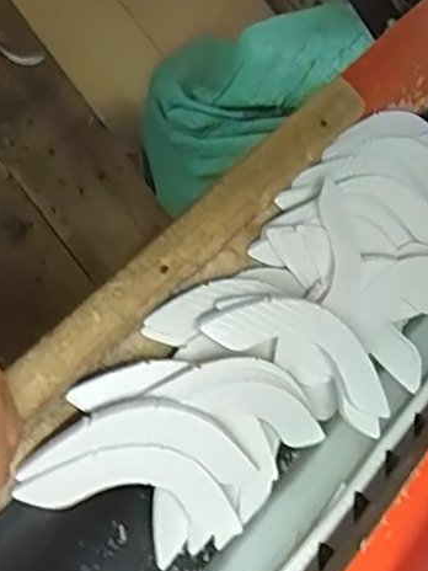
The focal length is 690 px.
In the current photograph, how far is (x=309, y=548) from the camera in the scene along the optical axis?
0.523 m

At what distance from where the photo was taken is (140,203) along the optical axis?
1.484m

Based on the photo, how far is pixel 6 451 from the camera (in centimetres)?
42.4

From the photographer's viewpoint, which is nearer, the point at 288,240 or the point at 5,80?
the point at 288,240

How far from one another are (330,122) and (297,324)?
0.171 metres

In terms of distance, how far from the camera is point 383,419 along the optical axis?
56.6 cm

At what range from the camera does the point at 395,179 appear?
600 mm

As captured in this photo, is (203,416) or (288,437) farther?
(288,437)

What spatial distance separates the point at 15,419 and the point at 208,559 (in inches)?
7.78

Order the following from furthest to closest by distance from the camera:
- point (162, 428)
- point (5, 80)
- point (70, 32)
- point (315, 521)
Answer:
point (70, 32) > point (5, 80) > point (315, 521) > point (162, 428)

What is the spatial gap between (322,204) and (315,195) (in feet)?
0.042

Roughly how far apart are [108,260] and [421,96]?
2.945ft

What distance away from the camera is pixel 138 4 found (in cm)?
160.1

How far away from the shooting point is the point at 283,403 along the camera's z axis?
0.530 m

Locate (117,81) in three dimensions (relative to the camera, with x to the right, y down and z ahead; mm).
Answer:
(-236, -495, 1645)

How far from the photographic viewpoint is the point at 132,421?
1.568 feet

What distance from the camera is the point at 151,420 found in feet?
1.577

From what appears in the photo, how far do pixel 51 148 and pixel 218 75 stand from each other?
0.441m

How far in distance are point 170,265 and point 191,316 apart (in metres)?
0.047

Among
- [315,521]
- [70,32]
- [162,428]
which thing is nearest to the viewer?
[162,428]

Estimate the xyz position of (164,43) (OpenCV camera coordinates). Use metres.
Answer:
(-0.122, -0.587, 1.630)

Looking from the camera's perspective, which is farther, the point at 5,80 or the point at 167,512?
the point at 5,80

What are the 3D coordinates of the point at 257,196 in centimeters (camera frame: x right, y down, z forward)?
(3.4, -7.0, 53.5)
